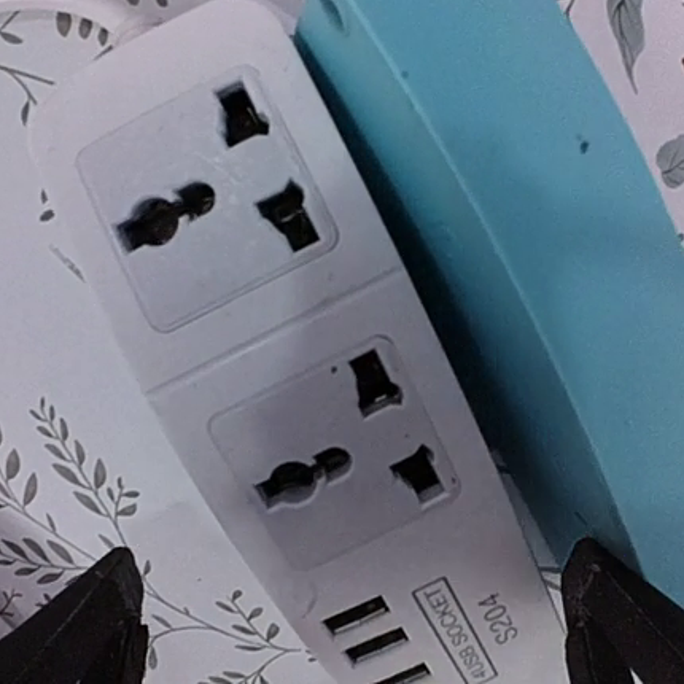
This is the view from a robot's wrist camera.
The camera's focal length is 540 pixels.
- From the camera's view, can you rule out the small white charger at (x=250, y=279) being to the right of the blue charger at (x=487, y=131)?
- yes
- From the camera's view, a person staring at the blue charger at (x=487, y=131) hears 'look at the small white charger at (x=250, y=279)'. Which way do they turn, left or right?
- left
